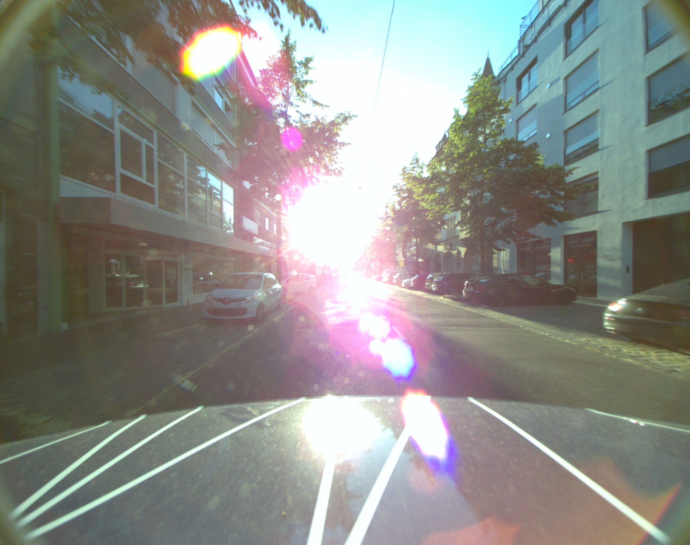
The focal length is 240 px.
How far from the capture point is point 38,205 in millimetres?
5400

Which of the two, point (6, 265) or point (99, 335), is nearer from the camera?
point (6, 265)

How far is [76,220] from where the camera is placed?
5462 mm

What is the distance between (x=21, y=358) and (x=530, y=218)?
18.8 metres

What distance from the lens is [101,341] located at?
5.53 metres

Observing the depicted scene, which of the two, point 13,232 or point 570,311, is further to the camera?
point 570,311

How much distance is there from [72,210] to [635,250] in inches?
773

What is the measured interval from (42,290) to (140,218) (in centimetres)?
250

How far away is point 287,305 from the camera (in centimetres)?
1170

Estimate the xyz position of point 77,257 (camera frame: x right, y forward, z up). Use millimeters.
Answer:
(-8687, 7839, 557)

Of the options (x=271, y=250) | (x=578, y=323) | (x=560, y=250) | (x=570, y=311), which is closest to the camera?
(x=578, y=323)

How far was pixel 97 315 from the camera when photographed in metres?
8.39

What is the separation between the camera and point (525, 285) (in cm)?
1020

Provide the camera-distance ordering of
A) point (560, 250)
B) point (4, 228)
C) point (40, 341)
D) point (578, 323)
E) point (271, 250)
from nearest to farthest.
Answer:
point (4, 228)
point (40, 341)
point (578, 323)
point (560, 250)
point (271, 250)

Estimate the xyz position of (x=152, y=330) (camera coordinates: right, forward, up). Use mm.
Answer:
(-5325, 6646, -1525)

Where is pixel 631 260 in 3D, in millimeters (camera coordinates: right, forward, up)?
(12717, 10791, 675)

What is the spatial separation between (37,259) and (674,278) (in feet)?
65.8

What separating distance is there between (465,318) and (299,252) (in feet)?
99.8

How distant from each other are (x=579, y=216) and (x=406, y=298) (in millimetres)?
10007

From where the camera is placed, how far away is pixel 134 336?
6.09 m

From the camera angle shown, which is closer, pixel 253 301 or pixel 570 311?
pixel 253 301

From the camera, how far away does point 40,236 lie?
17.7 feet

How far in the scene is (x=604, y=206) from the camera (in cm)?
1148
